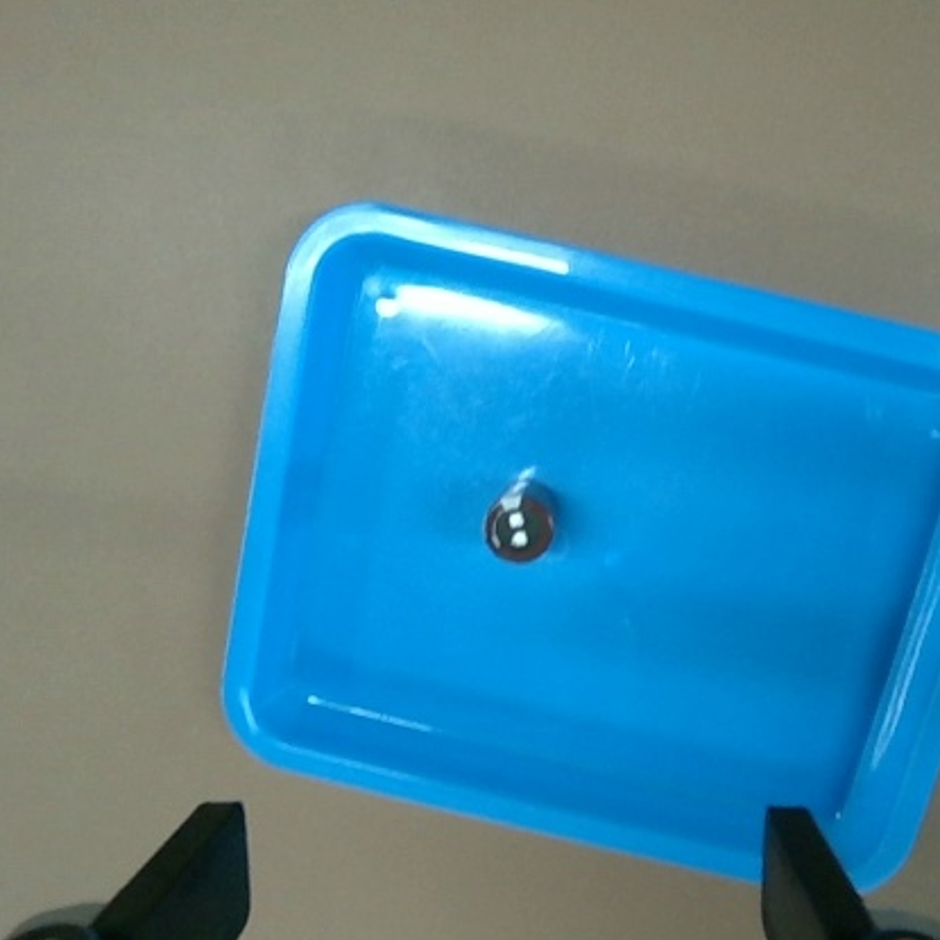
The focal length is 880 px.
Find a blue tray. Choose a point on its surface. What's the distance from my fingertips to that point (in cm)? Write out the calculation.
Where the fingertips would meet: at (504, 855), depth ≈ 16.4 cm
Blue tray: at (782, 485), depth ≈ 40.6 cm
Ahead = object depth − fingertip depth = 40.6 − 16.4 = 24.2 cm
Right of the fingertips ≈ 11.3 cm
Down from the fingertips ≈ -8.0 cm
Distance = √(ahead² + right² + down²) = √(24.2² + 11.3² + (-8.0)²) = 27.9 cm
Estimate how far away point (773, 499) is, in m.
0.408
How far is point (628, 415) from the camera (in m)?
0.404
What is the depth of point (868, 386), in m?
0.396
